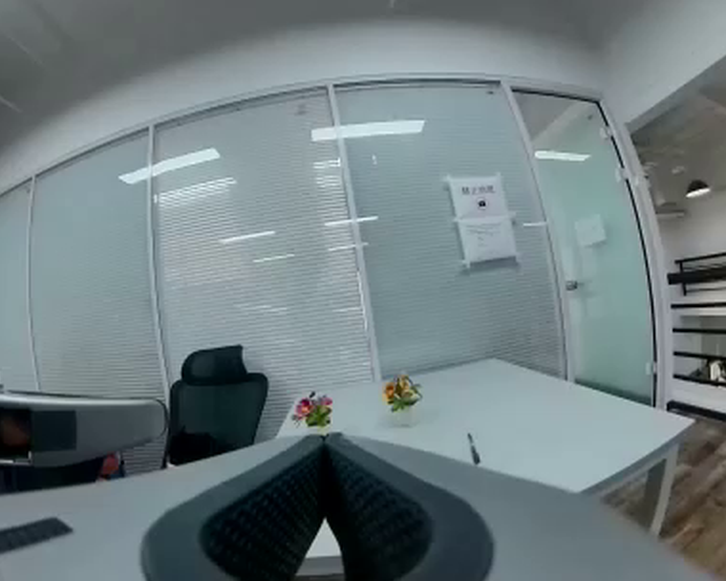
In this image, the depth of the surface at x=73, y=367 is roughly 1.206 meters.
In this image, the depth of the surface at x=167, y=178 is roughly 1.358 meters.
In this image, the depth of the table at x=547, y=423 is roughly 0.647 meters.
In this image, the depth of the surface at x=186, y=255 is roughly 1.330 meters.
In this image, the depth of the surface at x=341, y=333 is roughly 1.365 meters.
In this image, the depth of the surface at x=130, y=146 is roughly 1.356 meters.
